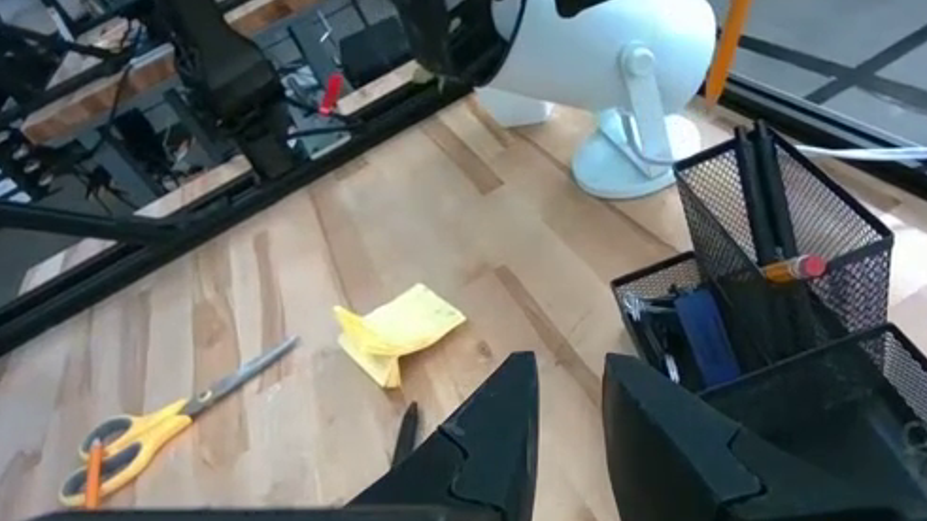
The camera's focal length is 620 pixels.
- the organizer at [854, 404] sideways correction: right 14.3 cm
- tool tip to the organizer at [854, 404] along axis: 14.8 cm
